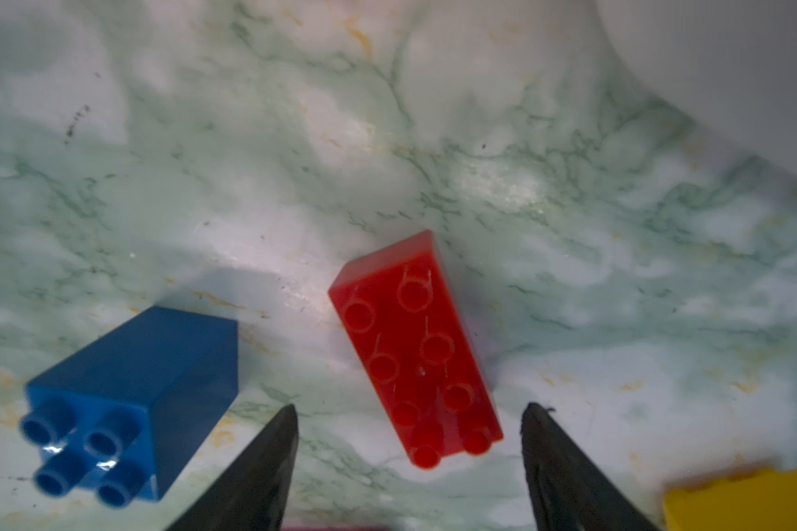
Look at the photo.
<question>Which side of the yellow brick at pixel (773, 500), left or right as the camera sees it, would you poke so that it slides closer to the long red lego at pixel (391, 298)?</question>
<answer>Right</answer>
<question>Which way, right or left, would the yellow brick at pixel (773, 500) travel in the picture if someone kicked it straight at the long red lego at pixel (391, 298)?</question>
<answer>Left</answer>
